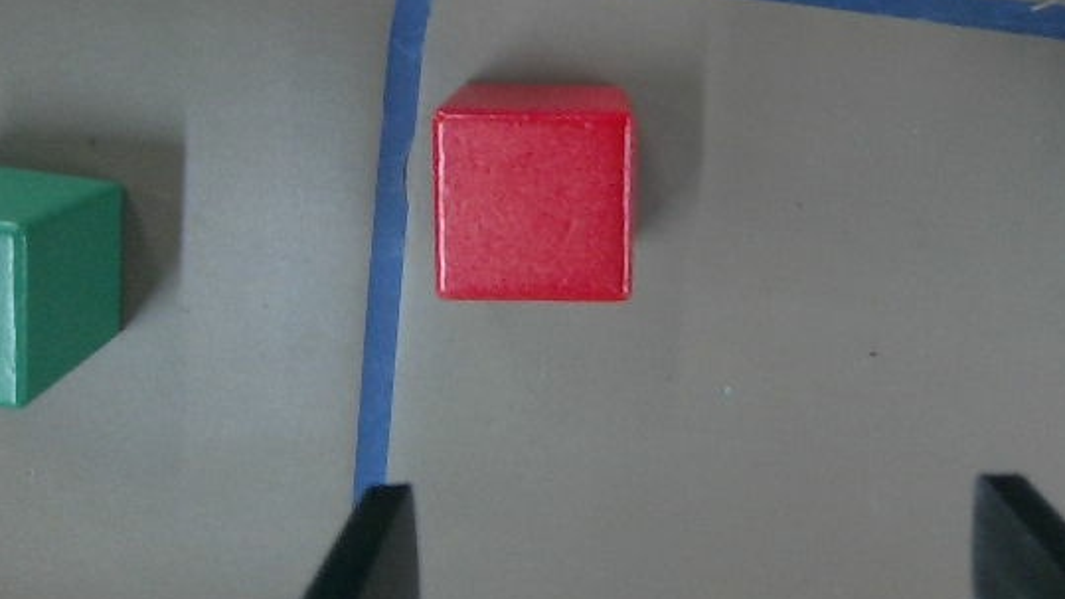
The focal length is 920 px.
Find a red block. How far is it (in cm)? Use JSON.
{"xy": [530, 159], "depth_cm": 22.6}
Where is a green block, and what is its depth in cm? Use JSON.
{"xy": [52, 226], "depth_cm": 23.9}
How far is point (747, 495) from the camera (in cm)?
30.1
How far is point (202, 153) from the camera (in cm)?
27.2
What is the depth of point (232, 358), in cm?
28.5
